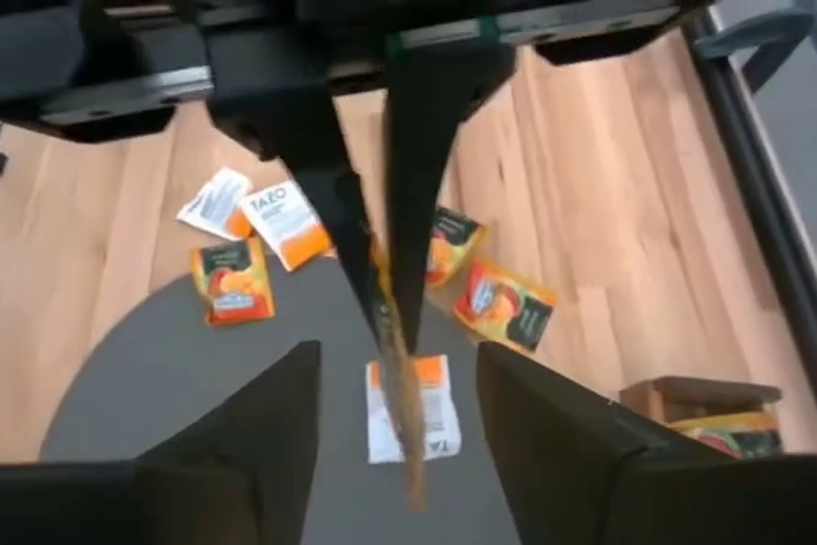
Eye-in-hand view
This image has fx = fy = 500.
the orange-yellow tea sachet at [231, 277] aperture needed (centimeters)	5.9
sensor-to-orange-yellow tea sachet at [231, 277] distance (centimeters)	42.7
